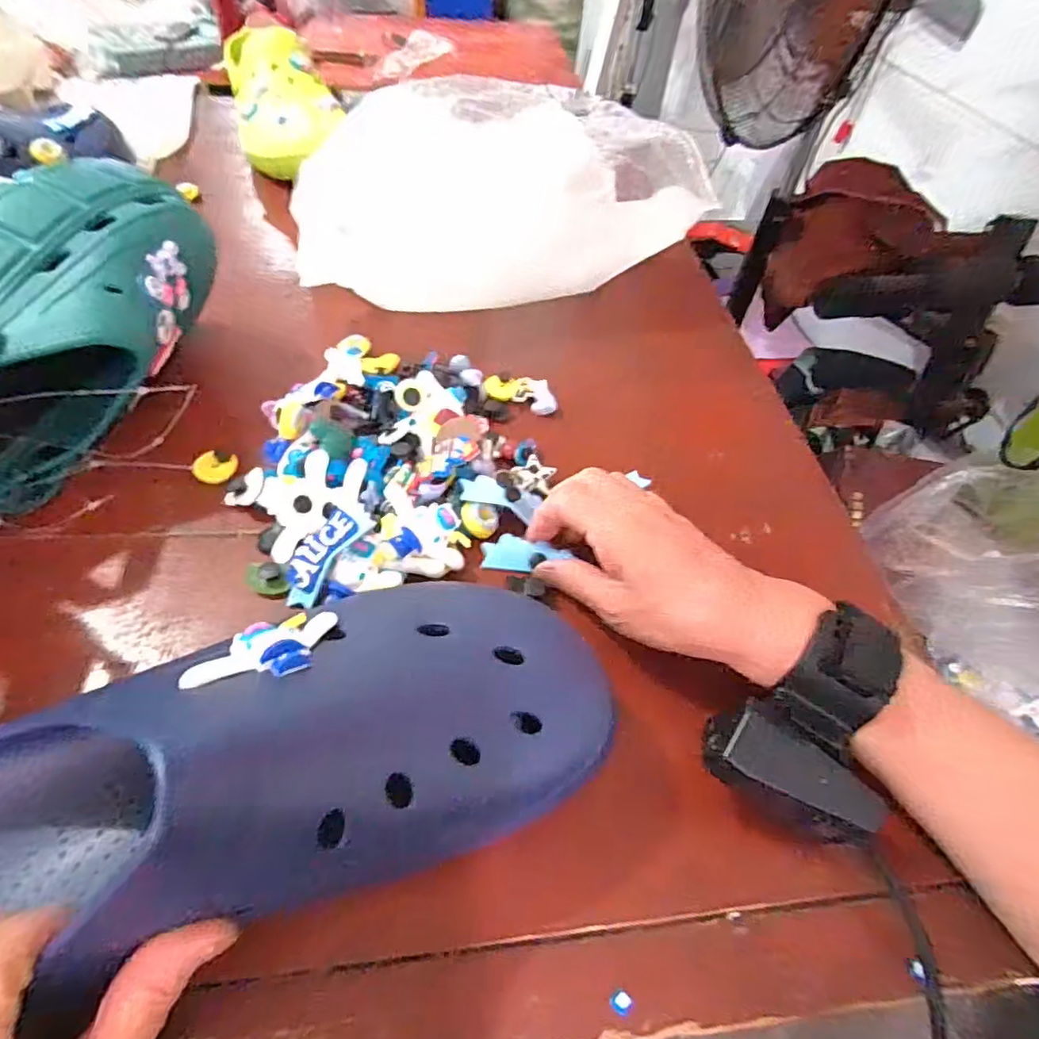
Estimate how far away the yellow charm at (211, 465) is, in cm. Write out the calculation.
Edge pixels: (190, 468), (238, 467)
Physical size: about 3.0 cm
Apparent size = sqrt((238 - 190)^2 + (468 - 467)^2) = 48 px
Focal length: about 590 px
Distance = focal length * physical size / apparent size = 590 * 3.0 / 48 = 36.9 cm
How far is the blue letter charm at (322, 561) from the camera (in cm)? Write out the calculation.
Edge pixels: (352, 514), (287, 604)
Physical size: about 5.9 cm
Apparent size = sqrt((352 - 287)^2 + (604 - 514)^2) = 111 px
Distance = focal length * physical size / apparent size = 590 * 5.9 / 111 = 31.4 cm
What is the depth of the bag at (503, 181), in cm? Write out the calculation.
Edge pixels: (290, 200), (717, 200)
Physical size: about 35.3 cm
Apparent size = 717 - 290 = 427 px
Distance = focal length * physical size / apparent size = 590 * 35.3 / 427 = 48.8 cm
